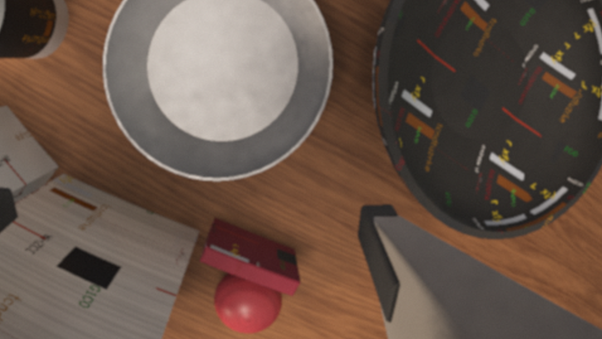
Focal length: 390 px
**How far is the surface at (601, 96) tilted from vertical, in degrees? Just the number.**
17

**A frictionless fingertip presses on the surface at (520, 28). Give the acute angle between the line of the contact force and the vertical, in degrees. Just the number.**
24

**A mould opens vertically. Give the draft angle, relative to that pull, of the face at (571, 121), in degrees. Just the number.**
48

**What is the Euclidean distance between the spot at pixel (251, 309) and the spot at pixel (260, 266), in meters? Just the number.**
0.027

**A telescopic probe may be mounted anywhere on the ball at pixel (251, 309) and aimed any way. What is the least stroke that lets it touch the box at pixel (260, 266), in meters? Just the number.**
0.004

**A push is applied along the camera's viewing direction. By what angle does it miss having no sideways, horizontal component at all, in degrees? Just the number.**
16

